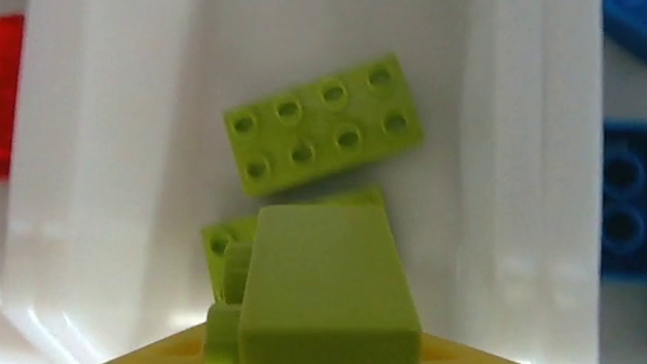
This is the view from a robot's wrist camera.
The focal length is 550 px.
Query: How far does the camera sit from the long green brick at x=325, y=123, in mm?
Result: Around 184 mm.
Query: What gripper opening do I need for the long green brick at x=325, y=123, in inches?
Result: 1.2 in
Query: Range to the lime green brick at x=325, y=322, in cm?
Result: Its depth is about 5.9 cm.
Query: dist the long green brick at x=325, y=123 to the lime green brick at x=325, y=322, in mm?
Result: My estimate is 128 mm.
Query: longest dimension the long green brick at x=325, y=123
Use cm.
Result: Around 6.4 cm long.
